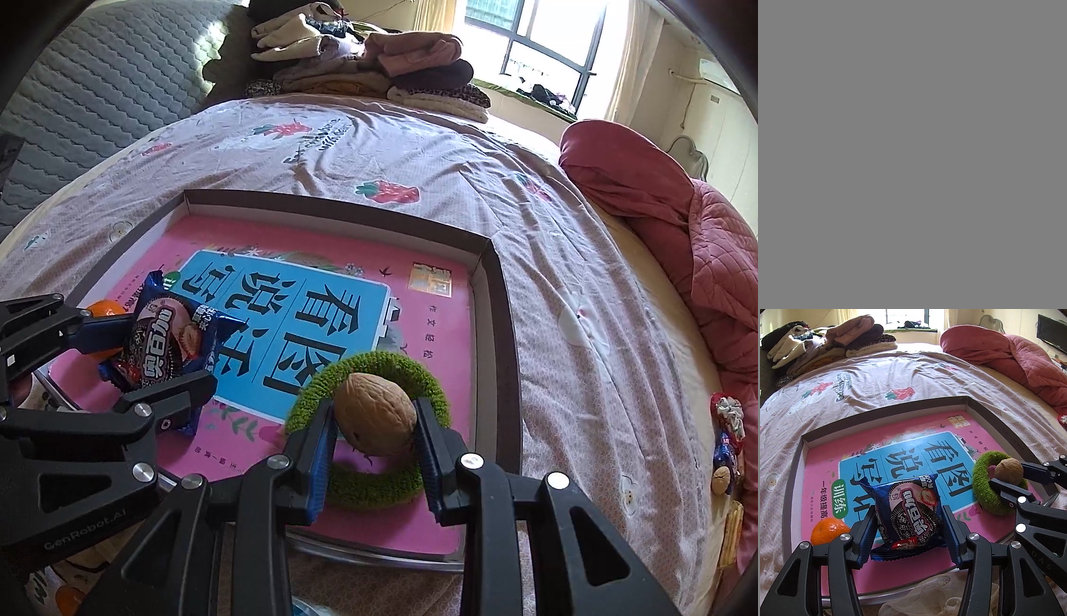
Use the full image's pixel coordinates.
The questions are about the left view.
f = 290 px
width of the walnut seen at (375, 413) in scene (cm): 3.1
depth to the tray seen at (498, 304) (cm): 17.8
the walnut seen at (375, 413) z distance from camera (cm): 10.0
